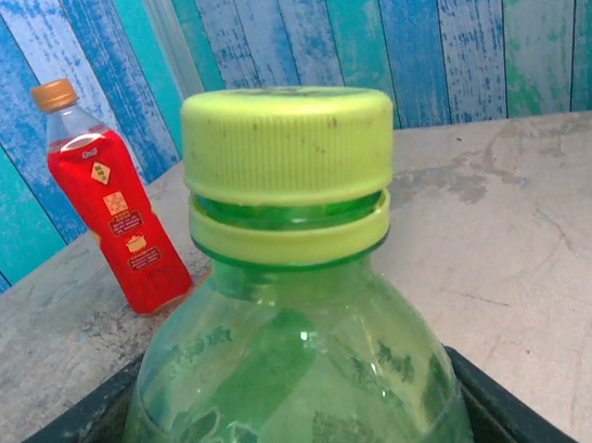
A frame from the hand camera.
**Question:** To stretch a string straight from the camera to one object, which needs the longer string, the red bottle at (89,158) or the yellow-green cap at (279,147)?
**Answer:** the red bottle

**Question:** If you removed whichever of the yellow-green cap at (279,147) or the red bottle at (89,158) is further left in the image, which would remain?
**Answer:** the yellow-green cap

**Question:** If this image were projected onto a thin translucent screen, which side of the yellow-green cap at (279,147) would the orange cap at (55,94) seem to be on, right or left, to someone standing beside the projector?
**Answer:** left

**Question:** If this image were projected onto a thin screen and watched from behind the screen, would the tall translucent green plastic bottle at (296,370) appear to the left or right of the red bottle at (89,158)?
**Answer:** left

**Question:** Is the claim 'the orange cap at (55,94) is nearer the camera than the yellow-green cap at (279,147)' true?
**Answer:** no

